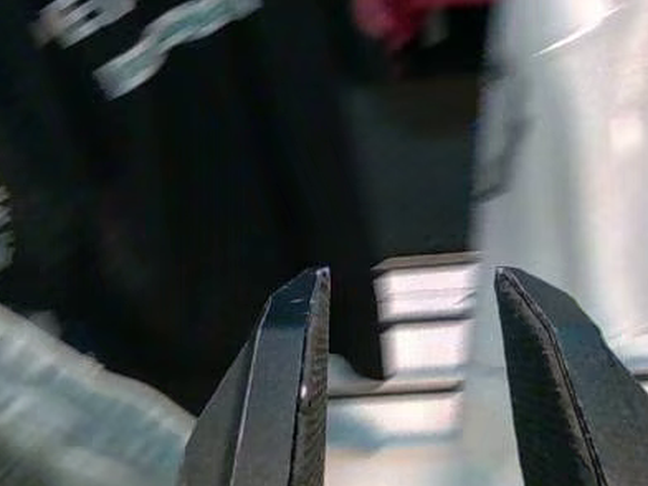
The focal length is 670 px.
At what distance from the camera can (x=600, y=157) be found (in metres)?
0.39

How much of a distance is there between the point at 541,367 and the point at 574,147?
32.3 centimetres

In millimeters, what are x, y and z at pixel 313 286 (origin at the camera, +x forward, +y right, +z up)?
(105, -2, -6)

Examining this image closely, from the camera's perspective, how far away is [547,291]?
10.0 centimetres

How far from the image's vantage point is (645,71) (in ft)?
1.28

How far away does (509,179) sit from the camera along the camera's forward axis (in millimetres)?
409

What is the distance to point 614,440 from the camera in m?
0.07

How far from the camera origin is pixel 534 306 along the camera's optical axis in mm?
95

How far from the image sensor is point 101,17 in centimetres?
47.0

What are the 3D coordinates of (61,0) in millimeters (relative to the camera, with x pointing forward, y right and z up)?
(451, -178, 165)

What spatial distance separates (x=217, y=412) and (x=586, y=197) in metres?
0.36

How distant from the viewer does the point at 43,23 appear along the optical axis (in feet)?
1.48

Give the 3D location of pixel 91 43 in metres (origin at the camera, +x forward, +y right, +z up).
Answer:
(0.475, -0.165, 0.143)

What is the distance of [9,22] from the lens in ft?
1.44
